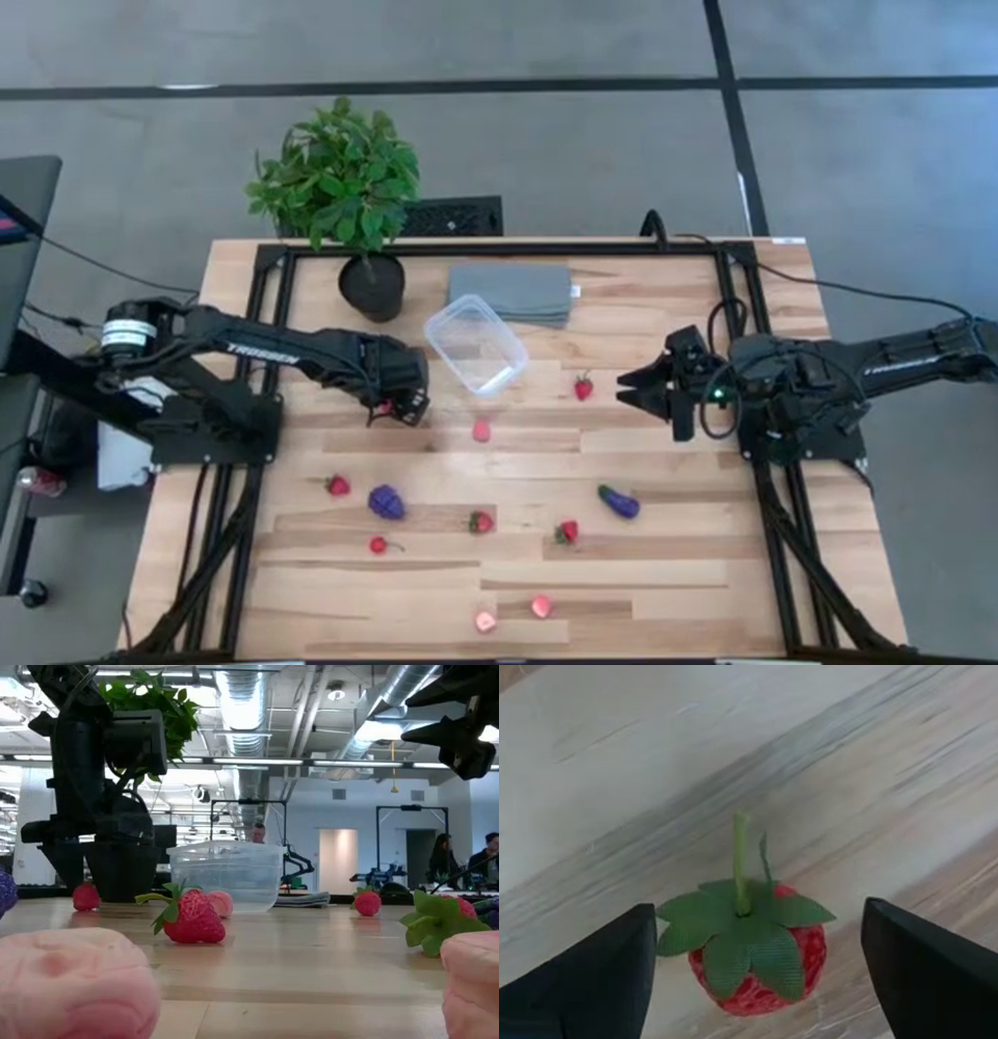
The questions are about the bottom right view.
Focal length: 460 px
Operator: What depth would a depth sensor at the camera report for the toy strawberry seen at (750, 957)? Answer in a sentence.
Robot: The scene depth at the toy strawberry seen at (750, 957) is 10.4 centimetres.
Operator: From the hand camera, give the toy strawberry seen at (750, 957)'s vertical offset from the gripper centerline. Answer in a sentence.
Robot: In the end effector frame, the vertical misalignment between the approach axis and the toy strawberry seen at (750, 957) is 0.5 centimetres down.
